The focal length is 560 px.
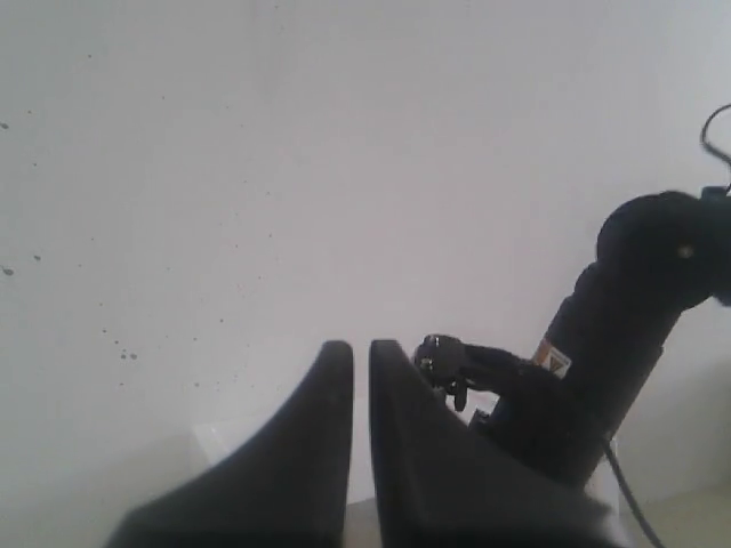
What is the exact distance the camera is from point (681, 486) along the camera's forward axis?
0.91 m

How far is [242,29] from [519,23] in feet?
1.17

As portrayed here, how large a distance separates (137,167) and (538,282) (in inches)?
20.69

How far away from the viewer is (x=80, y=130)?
1.785 feet

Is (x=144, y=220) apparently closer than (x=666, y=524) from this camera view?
Yes

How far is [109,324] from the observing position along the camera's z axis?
0.57m

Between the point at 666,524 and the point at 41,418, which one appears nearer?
the point at 41,418

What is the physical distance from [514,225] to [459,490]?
71.7cm

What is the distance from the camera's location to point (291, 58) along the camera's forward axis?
2.019 ft

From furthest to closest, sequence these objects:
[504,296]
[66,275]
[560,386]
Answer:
[504,296] → [66,275] → [560,386]

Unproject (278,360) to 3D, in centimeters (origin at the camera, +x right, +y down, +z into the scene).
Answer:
(-9.7, 12.7, 63.8)

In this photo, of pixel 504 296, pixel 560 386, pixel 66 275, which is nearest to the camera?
pixel 560 386

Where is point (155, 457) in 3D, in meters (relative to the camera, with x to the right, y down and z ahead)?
(-0.217, 0.218, 0.594)

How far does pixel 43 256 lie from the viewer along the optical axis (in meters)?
0.54

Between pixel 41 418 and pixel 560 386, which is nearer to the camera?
pixel 560 386

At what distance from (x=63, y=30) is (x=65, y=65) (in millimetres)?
32

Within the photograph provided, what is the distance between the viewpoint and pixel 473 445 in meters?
0.07

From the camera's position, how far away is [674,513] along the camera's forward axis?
2.788 feet

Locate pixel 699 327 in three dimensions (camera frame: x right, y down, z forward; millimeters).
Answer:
(533, 125, 901)

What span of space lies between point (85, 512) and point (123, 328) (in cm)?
18.8

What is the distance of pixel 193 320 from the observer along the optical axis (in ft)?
1.96

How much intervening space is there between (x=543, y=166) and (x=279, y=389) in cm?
44.9

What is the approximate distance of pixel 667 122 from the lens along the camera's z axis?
838mm
